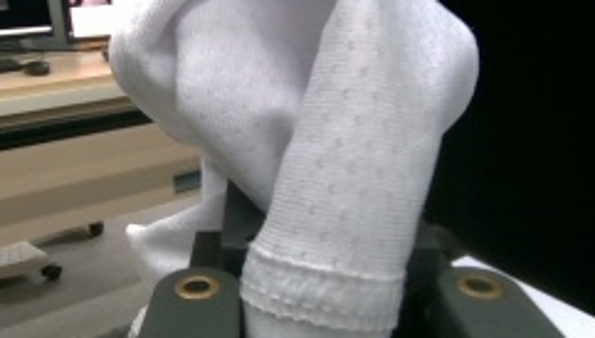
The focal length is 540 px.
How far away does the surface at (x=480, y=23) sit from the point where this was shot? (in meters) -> 1.528 meters
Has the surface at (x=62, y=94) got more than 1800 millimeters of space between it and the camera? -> no
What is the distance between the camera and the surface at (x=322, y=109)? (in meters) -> 0.073 meters
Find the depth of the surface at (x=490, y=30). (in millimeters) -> 1504 millimeters
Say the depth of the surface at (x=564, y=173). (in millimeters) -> 1413 millimeters
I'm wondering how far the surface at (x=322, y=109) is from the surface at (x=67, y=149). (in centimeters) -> 150.2 centimeters
